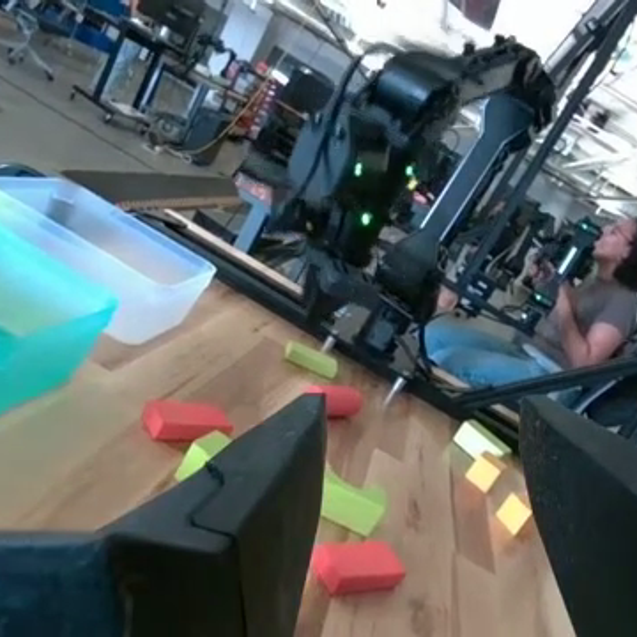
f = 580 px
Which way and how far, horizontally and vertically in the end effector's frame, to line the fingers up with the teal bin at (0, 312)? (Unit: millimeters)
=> The gripper should go 295 mm left and 81 mm down.
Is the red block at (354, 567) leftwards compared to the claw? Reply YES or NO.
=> YES
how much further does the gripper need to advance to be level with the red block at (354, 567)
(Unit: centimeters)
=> 20.2 cm forward.
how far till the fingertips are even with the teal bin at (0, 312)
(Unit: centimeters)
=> Close to 30.4 cm.
